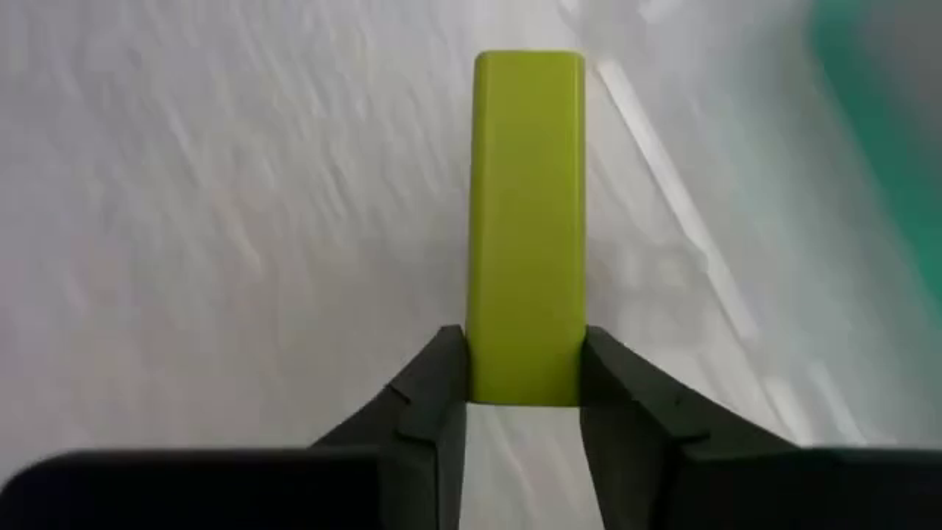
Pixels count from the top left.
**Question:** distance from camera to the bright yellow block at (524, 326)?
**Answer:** 9.5 cm or so.

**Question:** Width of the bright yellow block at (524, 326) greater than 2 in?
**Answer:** nope

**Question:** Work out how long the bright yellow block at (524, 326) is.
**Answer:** 7.2 cm or so.

